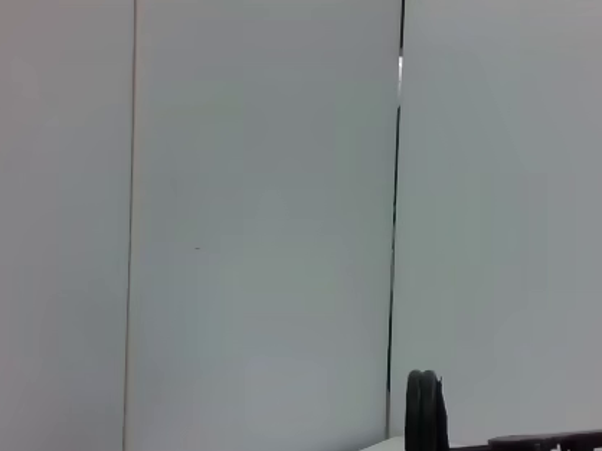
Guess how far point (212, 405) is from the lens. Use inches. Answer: 28.1
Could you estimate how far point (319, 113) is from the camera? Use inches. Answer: 32.7
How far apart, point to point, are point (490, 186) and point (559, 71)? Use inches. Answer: 5.1
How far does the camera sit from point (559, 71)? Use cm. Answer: 88.7
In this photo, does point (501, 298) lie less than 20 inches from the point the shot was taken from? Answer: No
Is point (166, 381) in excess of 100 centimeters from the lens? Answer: No
